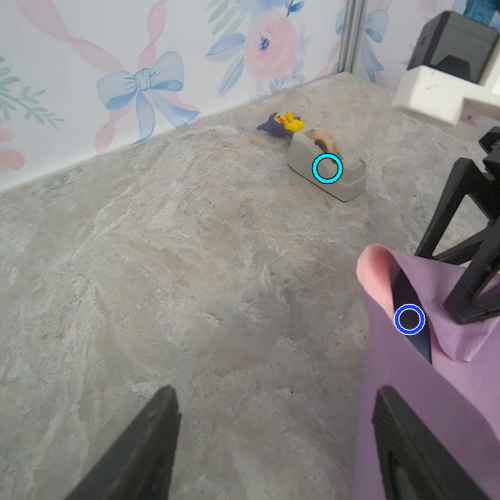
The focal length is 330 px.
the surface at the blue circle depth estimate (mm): 181
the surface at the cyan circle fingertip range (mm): 384
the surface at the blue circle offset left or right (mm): 74 to the right
